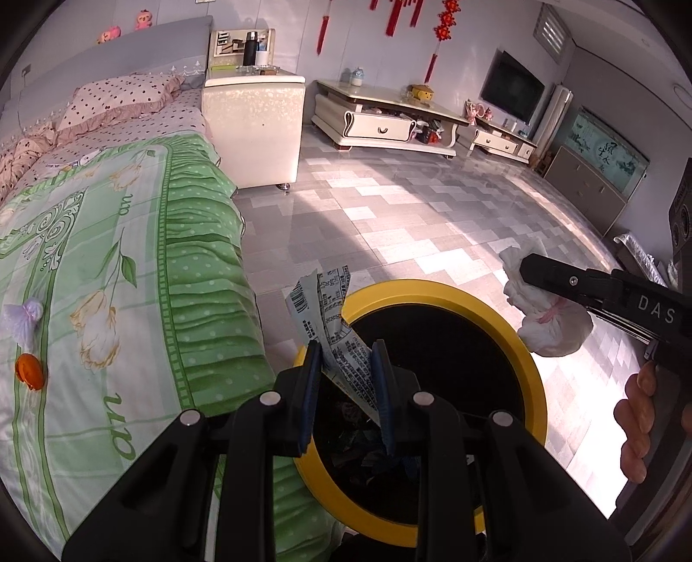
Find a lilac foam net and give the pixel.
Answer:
(24, 315)

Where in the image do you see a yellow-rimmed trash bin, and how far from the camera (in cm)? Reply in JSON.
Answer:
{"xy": [510, 346], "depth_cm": 26.4}

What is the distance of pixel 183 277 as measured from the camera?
0.266 m

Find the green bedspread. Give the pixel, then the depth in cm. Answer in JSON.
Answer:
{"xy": [129, 302], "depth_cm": 22.2}

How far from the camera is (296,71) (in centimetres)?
169.6

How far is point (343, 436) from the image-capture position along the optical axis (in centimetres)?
34.4

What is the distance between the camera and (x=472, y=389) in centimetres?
30.3

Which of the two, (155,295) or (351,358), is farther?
(155,295)

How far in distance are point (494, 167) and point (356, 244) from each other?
263.7 cm

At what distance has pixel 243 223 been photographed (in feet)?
1.508

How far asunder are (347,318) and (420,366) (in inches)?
5.98

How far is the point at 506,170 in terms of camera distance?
2.867m

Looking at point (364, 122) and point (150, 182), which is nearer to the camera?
point (150, 182)

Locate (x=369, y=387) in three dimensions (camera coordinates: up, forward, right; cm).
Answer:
(-4.8, 11.2, 1.0)

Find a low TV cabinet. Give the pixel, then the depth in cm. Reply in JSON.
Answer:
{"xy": [384, 121], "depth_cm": 174.4}

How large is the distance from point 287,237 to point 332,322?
3.391 ft

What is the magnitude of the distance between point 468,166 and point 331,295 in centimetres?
284.5

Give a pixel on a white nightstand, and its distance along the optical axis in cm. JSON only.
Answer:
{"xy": [255, 126], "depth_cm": 97.5}

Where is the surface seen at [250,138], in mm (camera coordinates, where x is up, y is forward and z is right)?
(633, 1007, -431)

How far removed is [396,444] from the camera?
64 mm

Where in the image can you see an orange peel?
(30, 370)

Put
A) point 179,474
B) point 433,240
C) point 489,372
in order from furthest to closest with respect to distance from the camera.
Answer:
1. point 433,240
2. point 489,372
3. point 179,474

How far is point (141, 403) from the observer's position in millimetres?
163
